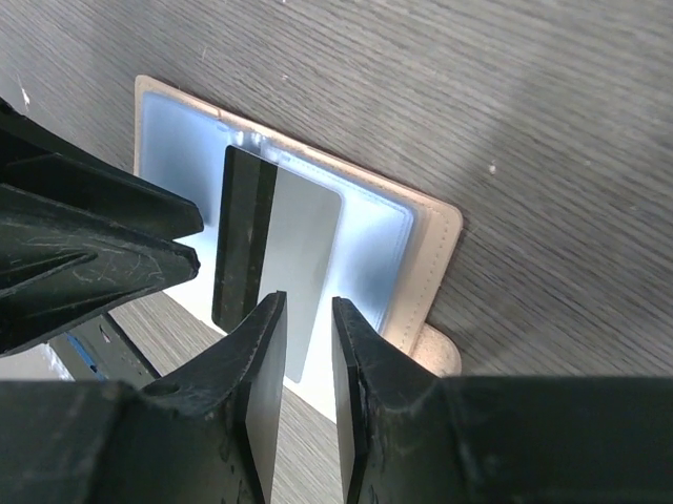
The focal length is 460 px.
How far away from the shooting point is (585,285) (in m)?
0.119

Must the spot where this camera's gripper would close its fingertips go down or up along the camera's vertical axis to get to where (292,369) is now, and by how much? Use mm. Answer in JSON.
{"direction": "down", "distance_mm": 32}

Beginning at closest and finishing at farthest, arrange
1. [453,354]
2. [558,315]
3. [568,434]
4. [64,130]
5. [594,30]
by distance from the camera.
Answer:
[568,434]
[594,30]
[558,315]
[453,354]
[64,130]

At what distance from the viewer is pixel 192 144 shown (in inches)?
7.20

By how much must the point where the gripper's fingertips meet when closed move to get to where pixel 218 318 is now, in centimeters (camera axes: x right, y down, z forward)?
(-4.4, 1.3, 5.7)

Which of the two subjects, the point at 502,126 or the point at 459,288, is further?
the point at 459,288

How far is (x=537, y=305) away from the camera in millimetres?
127

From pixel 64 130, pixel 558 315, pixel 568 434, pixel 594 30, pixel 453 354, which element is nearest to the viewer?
pixel 568 434

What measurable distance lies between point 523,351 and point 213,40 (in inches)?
6.05

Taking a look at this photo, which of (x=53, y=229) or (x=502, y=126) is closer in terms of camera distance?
(x=502, y=126)

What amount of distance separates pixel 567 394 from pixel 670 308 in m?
0.097

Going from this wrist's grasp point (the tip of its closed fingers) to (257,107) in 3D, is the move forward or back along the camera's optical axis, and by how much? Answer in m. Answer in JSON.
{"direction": "forward", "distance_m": 0.019}

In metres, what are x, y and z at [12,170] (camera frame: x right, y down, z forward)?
(-0.120, -0.030, 0.161)

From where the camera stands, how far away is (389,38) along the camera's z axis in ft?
0.428

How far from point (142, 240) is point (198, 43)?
8.2 cm

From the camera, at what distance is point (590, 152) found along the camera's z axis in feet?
0.360

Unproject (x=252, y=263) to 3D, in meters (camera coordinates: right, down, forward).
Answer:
(-0.034, 0.004, 0.183)

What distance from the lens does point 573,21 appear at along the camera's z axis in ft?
0.343

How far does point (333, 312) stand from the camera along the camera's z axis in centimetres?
13.9

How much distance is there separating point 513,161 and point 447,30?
3.8 centimetres

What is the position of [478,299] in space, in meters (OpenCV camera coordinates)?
(0.042, 0.014, 0.137)

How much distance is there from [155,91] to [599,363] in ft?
0.631

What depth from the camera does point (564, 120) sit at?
0.364 feet

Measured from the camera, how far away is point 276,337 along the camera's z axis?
12.7cm

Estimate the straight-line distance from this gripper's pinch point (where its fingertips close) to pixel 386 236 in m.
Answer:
0.035

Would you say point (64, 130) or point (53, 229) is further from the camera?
point (64, 130)

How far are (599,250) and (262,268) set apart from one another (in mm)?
116
